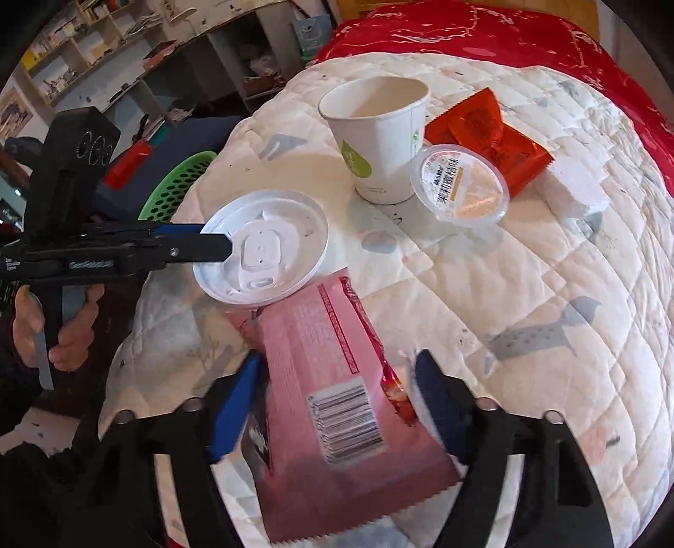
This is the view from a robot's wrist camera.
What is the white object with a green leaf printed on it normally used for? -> Holding drinks
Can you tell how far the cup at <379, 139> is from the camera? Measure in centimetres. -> Roughly 12.9 centimetres
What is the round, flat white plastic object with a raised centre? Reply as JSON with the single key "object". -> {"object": "cup lid"}
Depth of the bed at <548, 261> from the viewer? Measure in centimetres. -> Roughly 13.3 centimetres
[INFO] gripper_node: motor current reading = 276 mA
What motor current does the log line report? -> The log line reports a motor current of 276 mA.
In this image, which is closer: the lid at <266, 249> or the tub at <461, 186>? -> The tub
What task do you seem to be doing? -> Picking up a pink packet
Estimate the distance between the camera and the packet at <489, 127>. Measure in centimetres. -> Roughly 15.1 centimetres
